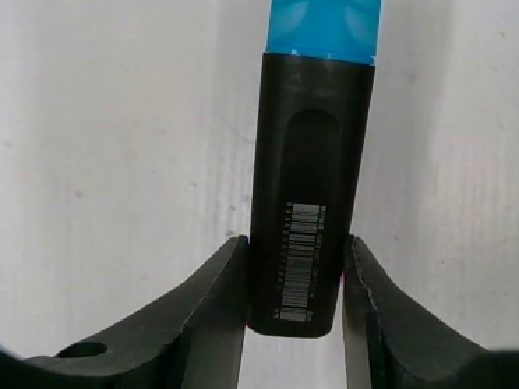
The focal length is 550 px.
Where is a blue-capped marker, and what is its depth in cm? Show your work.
Position in the image: (317, 71)
Endpoints: (258, 119), (364, 131)
Span in pixels = sqrt((364 - 258)**2 + (131 - 119)**2) = 107 px
Physical span ~ 2.5 cm
Distance from the camera = focal length * physical span / span in pixels = 550 * 2.5 / 107 = 12.9 cm
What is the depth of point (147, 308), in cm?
9.5
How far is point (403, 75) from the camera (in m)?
0.20
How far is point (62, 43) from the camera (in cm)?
21.8
